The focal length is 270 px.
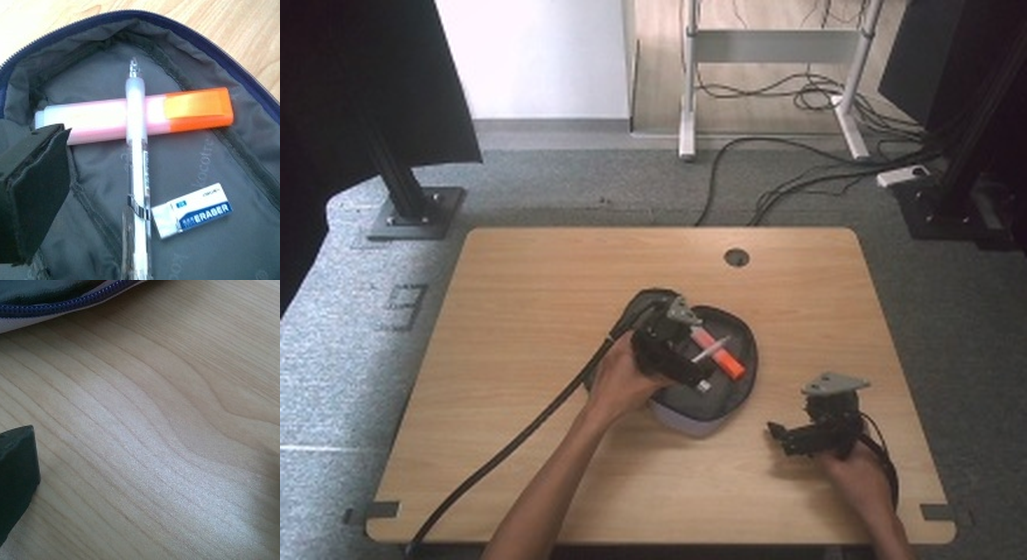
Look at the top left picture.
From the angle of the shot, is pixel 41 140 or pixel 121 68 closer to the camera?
pixel 41 140

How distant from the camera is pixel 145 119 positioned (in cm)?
16.5

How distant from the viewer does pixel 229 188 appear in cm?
16.3

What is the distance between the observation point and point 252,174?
0.538ft

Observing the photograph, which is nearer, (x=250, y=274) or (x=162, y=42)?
(x=250, y=274)

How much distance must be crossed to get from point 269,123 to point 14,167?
0.149 meters

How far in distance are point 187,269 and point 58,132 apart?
102 mm

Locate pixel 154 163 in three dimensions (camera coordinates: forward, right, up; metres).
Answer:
(0.171, 0.009, -0.015)

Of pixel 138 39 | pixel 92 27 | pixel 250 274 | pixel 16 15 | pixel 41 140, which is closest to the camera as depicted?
pixel 41 140

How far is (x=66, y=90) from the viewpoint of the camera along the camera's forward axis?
0.638ft

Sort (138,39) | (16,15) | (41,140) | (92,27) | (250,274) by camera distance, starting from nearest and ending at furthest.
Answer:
(41,140)
(250,274)
(92,27)
(138,39)
(16,15)

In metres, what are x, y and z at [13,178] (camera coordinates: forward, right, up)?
(0.072, -0.032, -0.010)

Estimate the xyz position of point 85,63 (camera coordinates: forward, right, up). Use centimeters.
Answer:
(20.0, -3.9, 5.5)

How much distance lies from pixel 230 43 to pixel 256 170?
11.6cm

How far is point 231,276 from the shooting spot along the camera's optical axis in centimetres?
14.2

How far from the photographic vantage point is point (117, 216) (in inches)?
6.27

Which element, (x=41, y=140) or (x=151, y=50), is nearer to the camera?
(x=41, y=140)

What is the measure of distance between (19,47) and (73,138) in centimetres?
10.8

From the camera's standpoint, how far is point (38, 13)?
0.239m

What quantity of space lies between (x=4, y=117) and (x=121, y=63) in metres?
0.084

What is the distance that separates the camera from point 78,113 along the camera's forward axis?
0.167 meters

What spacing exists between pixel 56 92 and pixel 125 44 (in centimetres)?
6.1

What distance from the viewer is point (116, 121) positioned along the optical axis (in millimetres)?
165
